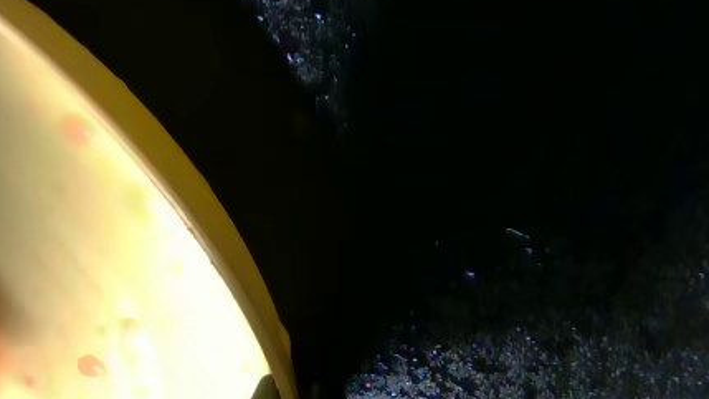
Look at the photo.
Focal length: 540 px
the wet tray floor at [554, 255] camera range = 8.2 centimetres.
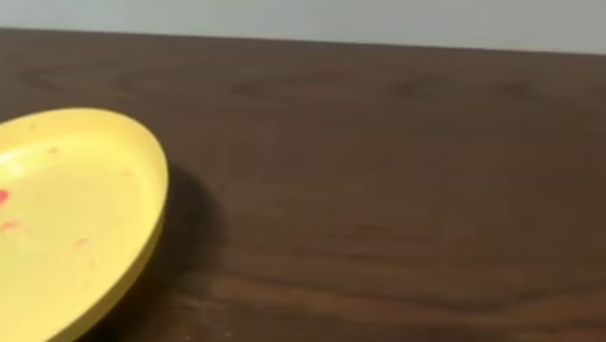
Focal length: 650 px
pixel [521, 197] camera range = 41.6 centimetres.
